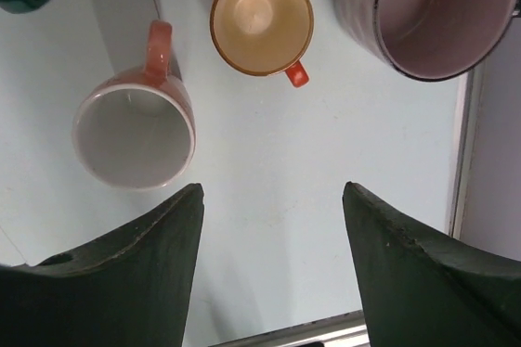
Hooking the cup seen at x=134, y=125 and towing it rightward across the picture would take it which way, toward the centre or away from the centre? Toward the centre.
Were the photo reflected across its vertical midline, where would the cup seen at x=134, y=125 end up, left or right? Right.
